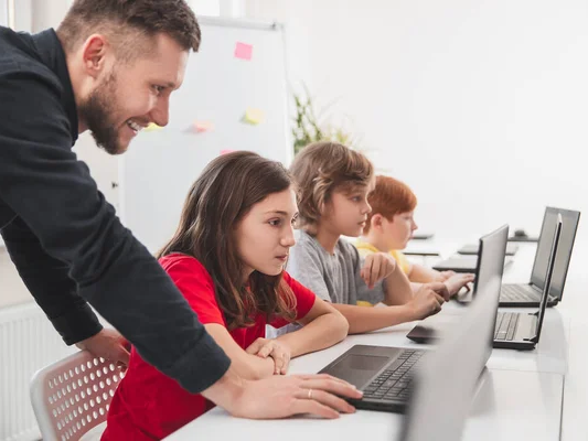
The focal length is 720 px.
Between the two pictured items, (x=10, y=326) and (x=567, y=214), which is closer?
(x=567, y=214)

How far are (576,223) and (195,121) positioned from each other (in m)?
1.87

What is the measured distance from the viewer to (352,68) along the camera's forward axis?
4.97m

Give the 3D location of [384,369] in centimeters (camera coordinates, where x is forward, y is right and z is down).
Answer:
(138, 17, 29)

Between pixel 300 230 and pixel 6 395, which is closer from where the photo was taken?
pixel 300 230

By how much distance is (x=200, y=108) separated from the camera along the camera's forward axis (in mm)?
3363

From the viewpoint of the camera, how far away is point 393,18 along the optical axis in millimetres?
4847

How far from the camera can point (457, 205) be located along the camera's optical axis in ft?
15.6

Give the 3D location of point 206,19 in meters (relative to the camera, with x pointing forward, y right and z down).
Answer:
(3.42, -0.41, -0.95)

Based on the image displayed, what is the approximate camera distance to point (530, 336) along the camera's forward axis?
1.69 m

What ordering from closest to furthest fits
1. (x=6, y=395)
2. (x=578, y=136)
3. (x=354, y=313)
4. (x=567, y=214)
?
(x=354, y=313) < (x=567, y=214) < (x=6, y=395) < (x=578, y=136)

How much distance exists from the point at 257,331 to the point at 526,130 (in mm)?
3458

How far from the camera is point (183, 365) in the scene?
984 mm

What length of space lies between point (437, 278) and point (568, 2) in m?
2.72

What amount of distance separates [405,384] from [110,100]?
0.69 meters

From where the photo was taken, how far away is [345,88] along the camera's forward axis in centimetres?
499

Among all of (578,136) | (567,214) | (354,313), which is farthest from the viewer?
(578,136)

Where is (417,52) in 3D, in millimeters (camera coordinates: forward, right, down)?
(4821, 829, -1129)

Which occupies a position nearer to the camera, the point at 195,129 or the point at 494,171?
the point at 195,129

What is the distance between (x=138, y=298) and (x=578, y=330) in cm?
133

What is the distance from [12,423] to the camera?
8.58 feet

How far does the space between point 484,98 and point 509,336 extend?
3259 mm

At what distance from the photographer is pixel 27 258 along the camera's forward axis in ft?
4.39
